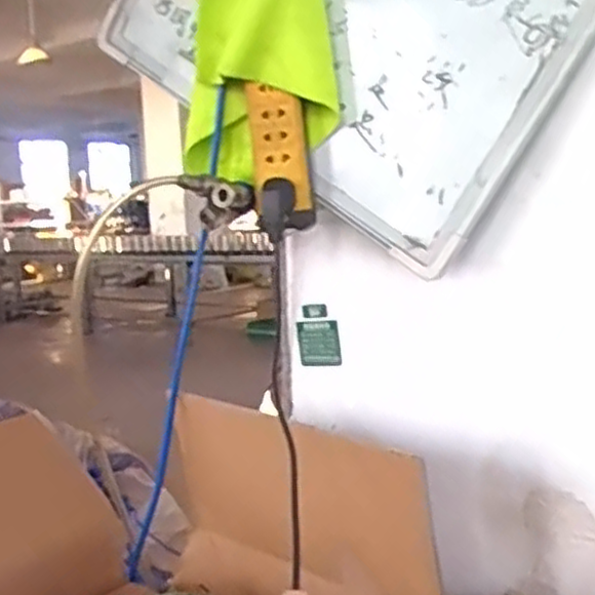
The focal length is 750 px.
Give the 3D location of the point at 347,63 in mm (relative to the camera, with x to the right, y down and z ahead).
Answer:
(52, -243, 768)

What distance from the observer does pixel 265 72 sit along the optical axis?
0.76 metres

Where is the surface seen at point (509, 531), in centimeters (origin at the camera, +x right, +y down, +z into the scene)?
(22.2, 24.5, 78.2)

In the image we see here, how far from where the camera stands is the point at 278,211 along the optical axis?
2.384 feet

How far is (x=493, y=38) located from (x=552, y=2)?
60 millimetres

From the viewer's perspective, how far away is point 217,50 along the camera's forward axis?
0.76 meters

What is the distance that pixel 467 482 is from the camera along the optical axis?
0.79 m

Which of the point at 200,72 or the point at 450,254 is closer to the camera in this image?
the point at 450,254

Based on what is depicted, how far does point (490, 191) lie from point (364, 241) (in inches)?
8.23

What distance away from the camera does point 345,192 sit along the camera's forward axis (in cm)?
77.0

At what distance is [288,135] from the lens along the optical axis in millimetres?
756

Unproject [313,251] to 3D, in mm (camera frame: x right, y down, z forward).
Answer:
(20, -55, 896)

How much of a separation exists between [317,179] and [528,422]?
0.34m

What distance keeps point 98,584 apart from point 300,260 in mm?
421

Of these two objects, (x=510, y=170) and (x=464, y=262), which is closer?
(x=510, y=170)

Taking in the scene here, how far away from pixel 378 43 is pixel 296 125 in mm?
116

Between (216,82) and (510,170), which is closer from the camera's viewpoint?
(510,170)

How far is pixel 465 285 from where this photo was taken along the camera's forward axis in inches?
31.53

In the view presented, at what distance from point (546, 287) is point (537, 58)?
0.23 metres

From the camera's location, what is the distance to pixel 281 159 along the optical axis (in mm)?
758

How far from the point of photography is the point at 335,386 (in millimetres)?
924
